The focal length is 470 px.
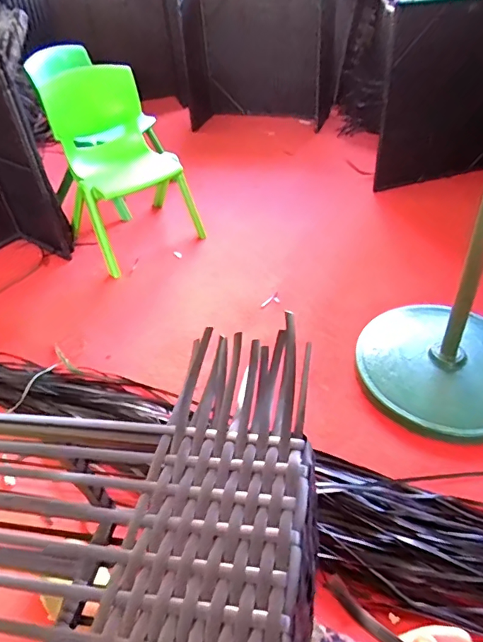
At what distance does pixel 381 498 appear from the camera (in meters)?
0.870

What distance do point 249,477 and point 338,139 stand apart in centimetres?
196.1

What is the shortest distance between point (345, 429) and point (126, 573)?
2.411 ft

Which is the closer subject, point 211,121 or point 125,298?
point 125,298

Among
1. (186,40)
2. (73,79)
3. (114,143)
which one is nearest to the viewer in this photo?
(73,79)

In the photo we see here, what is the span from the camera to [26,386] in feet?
3.653

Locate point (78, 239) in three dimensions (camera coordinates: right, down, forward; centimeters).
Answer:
(-53.6, -27.1, 156.6)

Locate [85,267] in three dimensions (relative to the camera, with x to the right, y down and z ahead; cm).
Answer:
(-49.4, -17.1, 151.0)

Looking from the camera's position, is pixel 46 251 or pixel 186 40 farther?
pixel 186 40

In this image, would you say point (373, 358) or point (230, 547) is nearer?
point (230, 547)

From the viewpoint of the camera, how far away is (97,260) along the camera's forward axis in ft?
5.009

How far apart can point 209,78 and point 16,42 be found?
89.7 centimetres

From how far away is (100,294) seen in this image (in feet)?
4.666

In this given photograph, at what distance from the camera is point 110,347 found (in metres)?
1.268

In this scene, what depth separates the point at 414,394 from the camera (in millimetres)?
1011

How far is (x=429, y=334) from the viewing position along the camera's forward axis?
1106 mm

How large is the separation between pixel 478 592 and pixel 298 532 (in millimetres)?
616

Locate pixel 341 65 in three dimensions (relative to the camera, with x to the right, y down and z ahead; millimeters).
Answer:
(408, -1048, 1913)

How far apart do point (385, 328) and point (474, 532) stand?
1.659 feet

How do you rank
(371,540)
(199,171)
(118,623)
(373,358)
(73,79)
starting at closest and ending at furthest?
(118,623) → (371,540) → (373,358) → (73,79) → (199,171)

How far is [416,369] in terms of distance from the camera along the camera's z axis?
1.045m

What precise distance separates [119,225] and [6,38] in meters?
1.214

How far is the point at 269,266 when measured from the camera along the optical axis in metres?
1.396
